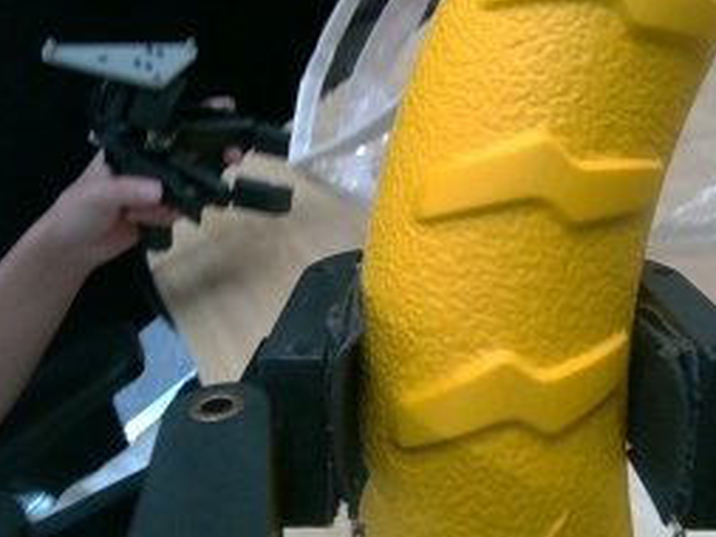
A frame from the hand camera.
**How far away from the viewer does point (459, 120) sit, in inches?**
Point (459, 120) appears at a camera distance of 2.9 inches.

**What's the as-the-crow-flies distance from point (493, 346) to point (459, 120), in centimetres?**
In the real scene, point (493, 346) and point (459, 120) are separated by 2.7 centimetres, point to point.

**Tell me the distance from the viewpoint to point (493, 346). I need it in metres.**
Seen from the camera, point (493, 346) lies at a depth of 0.071 metres.

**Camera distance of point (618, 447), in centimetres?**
From where the picture was taken, point (618, 447) is about 7.8 centimetres away.

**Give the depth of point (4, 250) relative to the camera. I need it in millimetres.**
Seen from the camera, point (4, 250) lies at a depth of 1323 millimetres.

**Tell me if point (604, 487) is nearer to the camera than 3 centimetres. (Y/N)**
N

